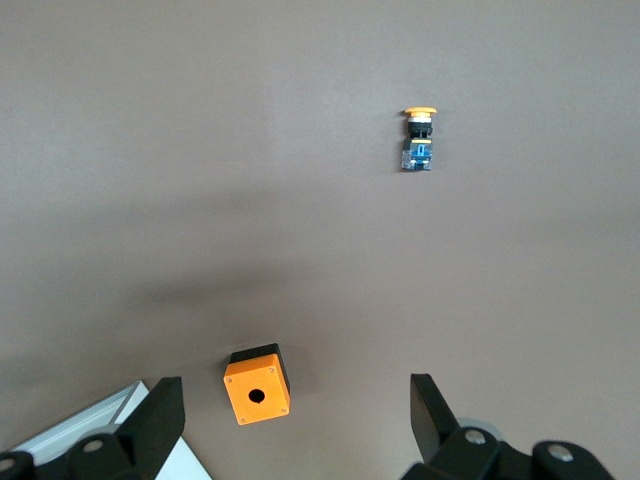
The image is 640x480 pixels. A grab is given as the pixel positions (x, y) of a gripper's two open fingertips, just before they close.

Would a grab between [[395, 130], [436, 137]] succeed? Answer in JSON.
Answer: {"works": true}

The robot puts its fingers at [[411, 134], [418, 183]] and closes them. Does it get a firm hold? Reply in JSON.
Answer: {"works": false, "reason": "finger_hits_object"}

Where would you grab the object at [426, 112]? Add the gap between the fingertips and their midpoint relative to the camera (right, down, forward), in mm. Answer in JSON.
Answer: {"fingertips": [[397, 139], [434, 140]], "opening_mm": 50, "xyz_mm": [123, -134, 508]}

